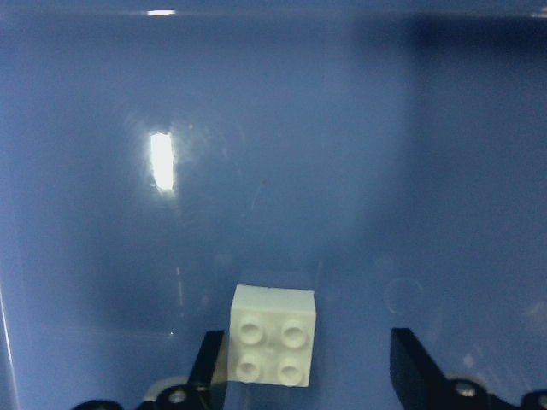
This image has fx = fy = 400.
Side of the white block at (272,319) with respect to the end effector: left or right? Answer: left
